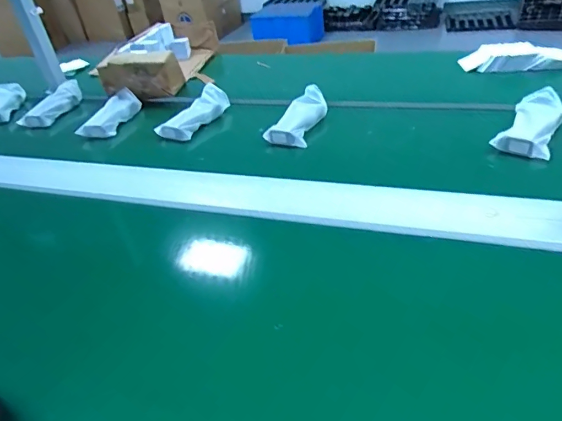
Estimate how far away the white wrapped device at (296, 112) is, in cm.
100.3
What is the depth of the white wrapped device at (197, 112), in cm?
108.3
